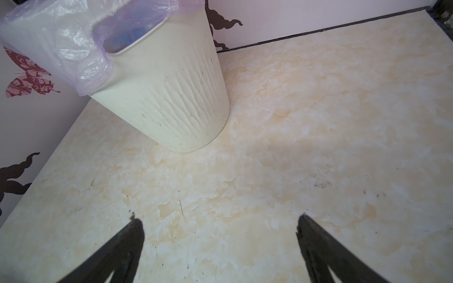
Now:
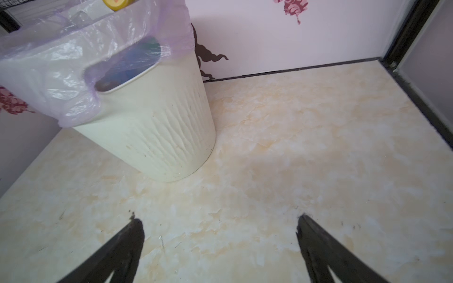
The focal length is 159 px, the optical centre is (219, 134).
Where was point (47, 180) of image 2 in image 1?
[77, 153]
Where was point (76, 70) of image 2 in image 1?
[84, 27]
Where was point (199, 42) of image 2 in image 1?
[210, 7]
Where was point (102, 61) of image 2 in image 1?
[108, 15]
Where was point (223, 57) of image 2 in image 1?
[237, 23]
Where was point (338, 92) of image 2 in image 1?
[369, 53]
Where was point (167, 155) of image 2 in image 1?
[182, 124]
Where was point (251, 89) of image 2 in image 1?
[267, 56]
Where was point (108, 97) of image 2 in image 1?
[118, 59]
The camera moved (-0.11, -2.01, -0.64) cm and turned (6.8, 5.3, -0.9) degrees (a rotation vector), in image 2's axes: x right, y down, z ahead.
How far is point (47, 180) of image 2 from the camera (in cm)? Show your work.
In image 1: (77, 153)
Lens distortion: small
Without the rotation = (77, 153) rotated by (-6.8, -5.3, 0.9) degrees = (44, 173)
Disparity in y = 173 - 180 = -7 px, too small to triangulate
Depth ~ 47.5 cm
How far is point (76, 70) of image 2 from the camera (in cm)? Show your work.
In image 1: (84, 27)
Lens distortion: small, but non-square pixels can throw off triangulation
Depth ~ 14.0 cm
